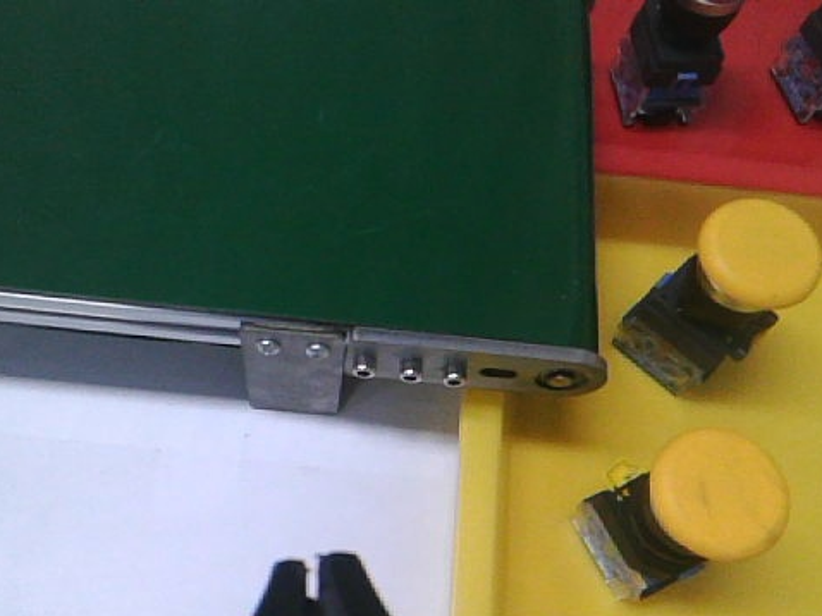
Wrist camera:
Q1. What does the yellow button at (x=719, y=491) measure across?
A1. 37 millimeters

